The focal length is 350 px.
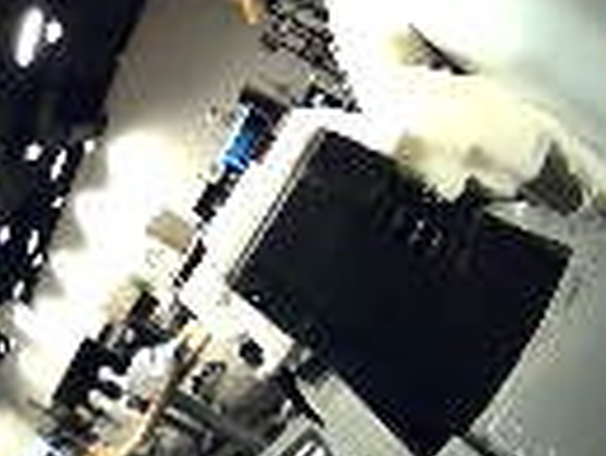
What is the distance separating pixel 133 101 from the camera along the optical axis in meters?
5.520

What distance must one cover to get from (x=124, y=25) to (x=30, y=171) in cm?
303.3

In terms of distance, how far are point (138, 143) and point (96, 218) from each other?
1.735 meters

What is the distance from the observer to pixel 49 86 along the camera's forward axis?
3.819 meters

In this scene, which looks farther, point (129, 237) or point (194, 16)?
point (129, 237)

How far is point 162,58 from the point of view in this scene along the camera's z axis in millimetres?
5364

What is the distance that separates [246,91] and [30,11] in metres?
3.097

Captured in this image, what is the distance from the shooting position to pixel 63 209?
5908 millimetres

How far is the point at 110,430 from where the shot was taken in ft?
4.404

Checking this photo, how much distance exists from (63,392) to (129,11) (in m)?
5.842

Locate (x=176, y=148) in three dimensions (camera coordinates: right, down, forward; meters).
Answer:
(-2.074, -1.370, 5.711)

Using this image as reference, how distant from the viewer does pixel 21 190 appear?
14.003 ft

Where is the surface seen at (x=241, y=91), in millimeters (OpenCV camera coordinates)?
(-780, -1962, 4960)

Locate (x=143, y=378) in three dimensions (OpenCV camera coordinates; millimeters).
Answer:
(-706, 745, 1525)

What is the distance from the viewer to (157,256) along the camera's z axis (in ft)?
19.664

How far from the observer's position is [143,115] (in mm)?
5581

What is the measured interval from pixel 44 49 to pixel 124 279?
173.30 inches

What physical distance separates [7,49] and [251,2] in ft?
10.583

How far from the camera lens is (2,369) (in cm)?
576.9
